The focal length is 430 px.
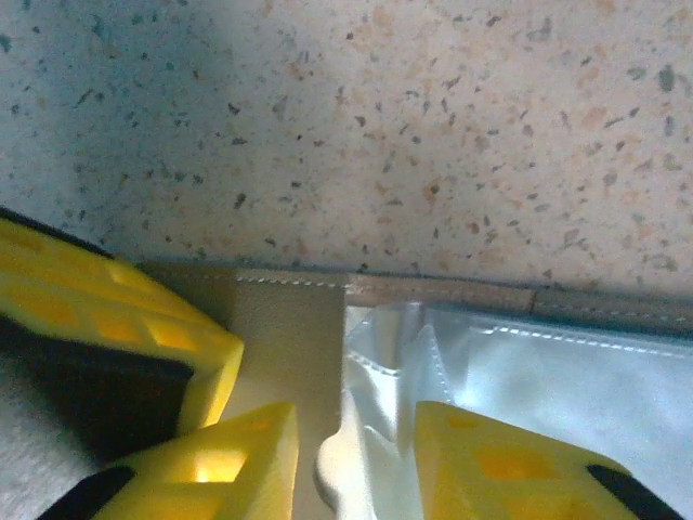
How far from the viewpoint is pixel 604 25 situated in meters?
0.086

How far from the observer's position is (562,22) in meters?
0.087

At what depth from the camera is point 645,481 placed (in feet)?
0.335

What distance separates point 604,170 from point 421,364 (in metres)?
0.061

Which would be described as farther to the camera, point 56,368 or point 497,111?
point 497,111

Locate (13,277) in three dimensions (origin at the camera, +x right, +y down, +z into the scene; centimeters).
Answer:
(-5.4, 0.2, 6.7)

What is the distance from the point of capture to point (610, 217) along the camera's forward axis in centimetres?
9.3

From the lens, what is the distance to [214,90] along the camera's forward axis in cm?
10.2

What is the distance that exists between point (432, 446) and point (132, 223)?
93mm

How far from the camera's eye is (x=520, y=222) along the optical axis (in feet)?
0.317

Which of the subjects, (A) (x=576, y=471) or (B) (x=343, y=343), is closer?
(A) (x=576, y=471)

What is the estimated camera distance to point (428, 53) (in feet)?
0.303

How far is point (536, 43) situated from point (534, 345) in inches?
2.65

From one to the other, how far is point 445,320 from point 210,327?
0.190 ft

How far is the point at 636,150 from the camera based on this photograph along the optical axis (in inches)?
3.53

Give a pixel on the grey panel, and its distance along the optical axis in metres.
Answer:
(282, 325), 0.112 metres

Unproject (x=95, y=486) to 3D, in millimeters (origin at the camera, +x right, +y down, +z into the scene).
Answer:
(-35, 31, 59)
